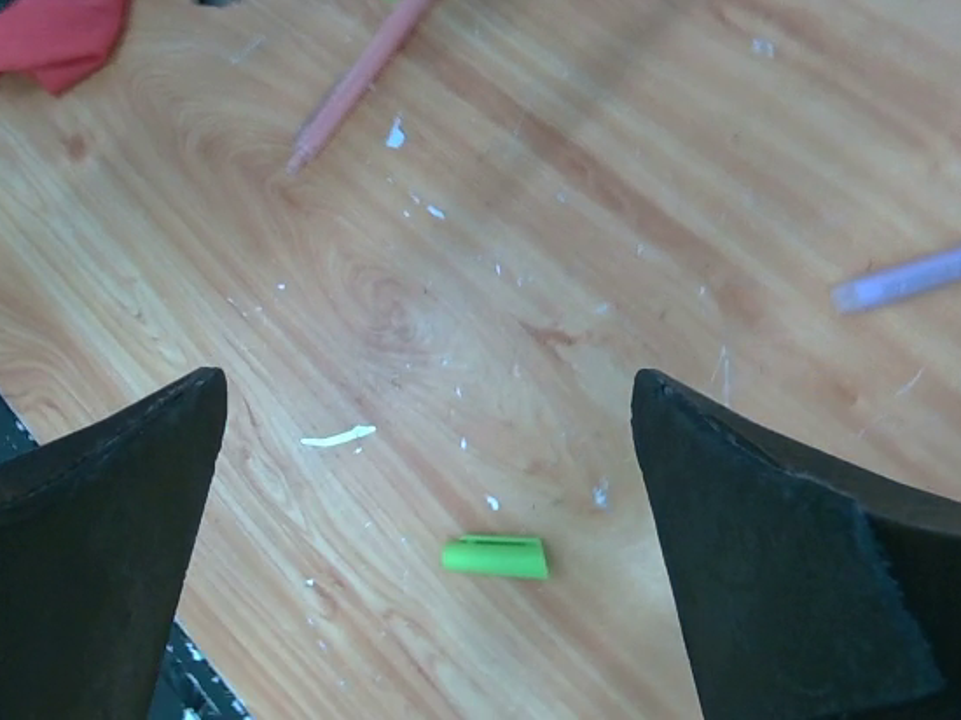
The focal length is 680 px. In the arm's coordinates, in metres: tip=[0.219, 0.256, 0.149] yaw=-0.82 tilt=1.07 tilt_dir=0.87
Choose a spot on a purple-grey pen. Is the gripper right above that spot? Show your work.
Purple-grey pen: pixel (911, 278)
Spot straight below the gripper: (487, 404)
Gap right in the image ≈ 0.158 m
Gap up in the image ≈ 0.044 m
Image right, in the arm's axes = (cos(yaw), sin(yaw)) = (cos(-0.82), sin(-0.82)) = (0.682, -0.731)
Image up, in the arm's axes = (-sin(yaw), cos(yaw)) = (0.731, 0.682)
Move = gap right × image right + gap up × image up = 0.158 × (0.682, -0.731) + 0.044 × (0.731, 0.682) = (0.140, -0.085) m
Goal = tip + move = (0.219, 0.256) + (0.140, -0.085) = (0.359, 0.171) m
Distance to move = √(0.140² + (-0.085)²) = 0.164 m
Lined up (within 0.02 m)? 0.164 ≥ 0.02, so no
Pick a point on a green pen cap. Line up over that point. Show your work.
Green pen cap: pixel (479, 553)
Spot straight below the gripper: (487, 404)
Gap right in the image ≈ -0.004 m
Gap up in the image ≈ -0.058 m
Image right, in the arm's axes = (cos(yaw), sin(yaw)) = (cos(-0.82), sin(-0.82)) = (0.682, -0.731)
Image up, in the arm's axes = (-sin(yaw), cos(yaw)) = (0.731, 0.682)
Move = gap right × image right + gap up × image up = -0.004 × (0.682, -0.731) + (-0.058) × (0.731, 0.682) = (-0.045, -0.037) m
Goal = tip + move = (0.219, 0.256) + (-0.045, -0.037) = (0.174, 0.219) m
Distance to move = √((-0.045)² + (-0.037)²) = 0.058 m
Lined up before moving (within 0.02 m)? 0.058 ≥ 0.02, so no
